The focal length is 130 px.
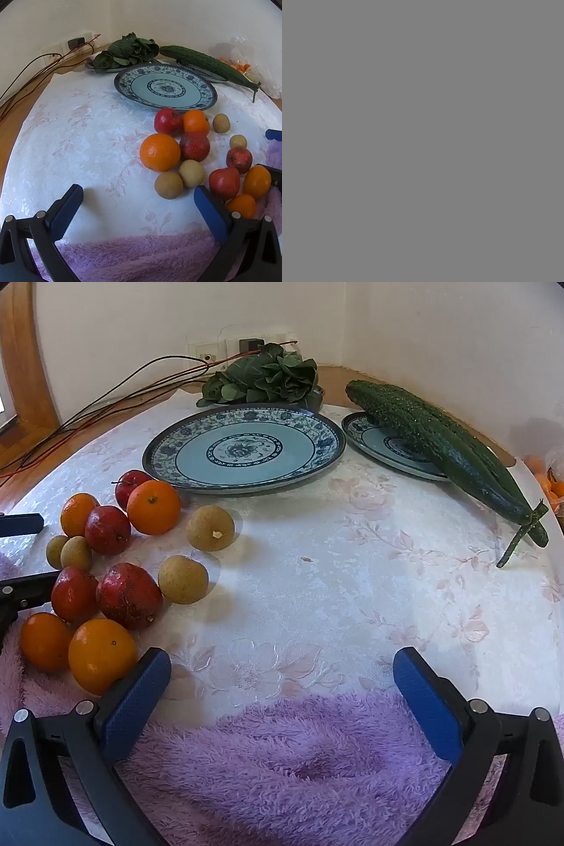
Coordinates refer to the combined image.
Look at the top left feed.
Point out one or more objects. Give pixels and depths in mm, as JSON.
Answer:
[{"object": "white floral tablecloth", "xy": [78, 141], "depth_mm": 145}]

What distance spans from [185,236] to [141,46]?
0.34 meters

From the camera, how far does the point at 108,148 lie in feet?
0.46

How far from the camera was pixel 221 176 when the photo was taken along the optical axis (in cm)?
9.5

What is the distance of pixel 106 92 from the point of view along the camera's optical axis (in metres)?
0.21

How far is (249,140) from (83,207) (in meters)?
0.23

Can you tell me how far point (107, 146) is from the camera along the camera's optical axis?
14.1 cm

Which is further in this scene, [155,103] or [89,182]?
[155,103]

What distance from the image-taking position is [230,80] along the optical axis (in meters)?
0.24

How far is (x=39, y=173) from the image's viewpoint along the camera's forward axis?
0.378 feet

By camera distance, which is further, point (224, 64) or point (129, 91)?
point (224, 64)

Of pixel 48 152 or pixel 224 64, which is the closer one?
pixel 48 152

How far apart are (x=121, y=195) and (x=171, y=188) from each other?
45 millimetres

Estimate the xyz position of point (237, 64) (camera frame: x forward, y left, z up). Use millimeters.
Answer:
(345, -370, 299)

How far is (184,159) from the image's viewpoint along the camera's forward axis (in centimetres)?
11.7

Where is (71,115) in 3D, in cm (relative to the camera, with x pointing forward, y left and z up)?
(17.5, 10.3, 3.9)

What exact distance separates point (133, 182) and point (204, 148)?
71 millimetres

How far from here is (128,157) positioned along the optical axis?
133 mm
